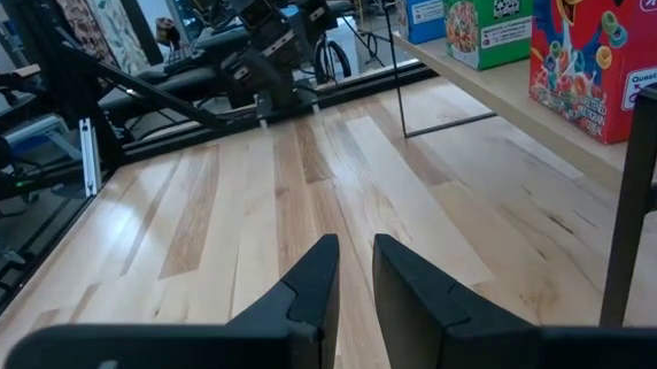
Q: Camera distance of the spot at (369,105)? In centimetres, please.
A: Around 70.8 centimetres.
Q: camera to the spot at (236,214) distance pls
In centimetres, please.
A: Around 47.5 centimetres.
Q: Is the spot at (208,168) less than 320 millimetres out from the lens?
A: No.
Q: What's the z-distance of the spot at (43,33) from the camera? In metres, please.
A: Around 0.610 metres.
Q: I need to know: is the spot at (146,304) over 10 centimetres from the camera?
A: Yes.
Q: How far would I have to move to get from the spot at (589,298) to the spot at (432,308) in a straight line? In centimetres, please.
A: Around 26.6 centimetres.
